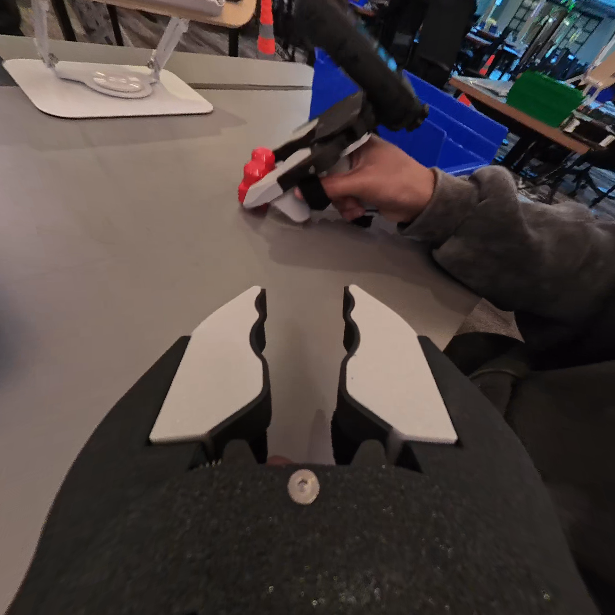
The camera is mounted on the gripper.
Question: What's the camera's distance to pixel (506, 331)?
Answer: Estimated at 138.7 centimetres.

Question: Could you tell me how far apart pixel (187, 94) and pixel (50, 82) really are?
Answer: I get 17.4 centimetres.

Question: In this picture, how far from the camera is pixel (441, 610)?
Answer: About 3.6 centimetres from the camera.

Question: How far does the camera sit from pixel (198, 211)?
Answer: I'd say 27.6 centimetres.

